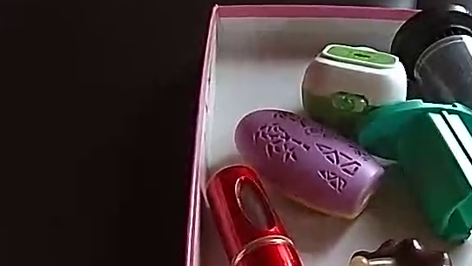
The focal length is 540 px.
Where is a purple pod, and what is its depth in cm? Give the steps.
Location: (310, 163)
Endpoints: (238, 125), (370, 196)
Size in pixels = √((370 − 238)² + (196 − 125)²) = 150 px
True size ≈ 7.2 cm
Depth = focal length × true size ÷ size in pixels = 540 × 7.2 ÷ 150 = 25.9 cm
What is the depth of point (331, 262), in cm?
23.3
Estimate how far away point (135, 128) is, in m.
0.303
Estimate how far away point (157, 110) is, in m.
0.315
